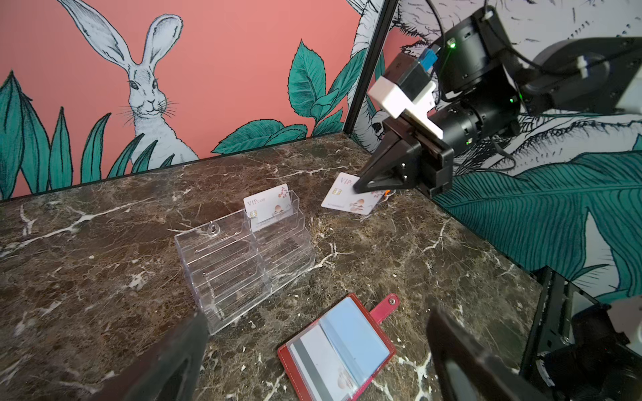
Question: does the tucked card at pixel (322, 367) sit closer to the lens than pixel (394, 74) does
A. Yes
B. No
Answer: B

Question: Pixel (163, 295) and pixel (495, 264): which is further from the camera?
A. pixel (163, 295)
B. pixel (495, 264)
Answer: B

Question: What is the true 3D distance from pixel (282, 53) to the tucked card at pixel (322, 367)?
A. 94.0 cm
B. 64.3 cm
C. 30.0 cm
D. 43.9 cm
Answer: B

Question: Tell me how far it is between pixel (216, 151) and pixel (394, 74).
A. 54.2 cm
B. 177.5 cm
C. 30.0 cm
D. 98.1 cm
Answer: A

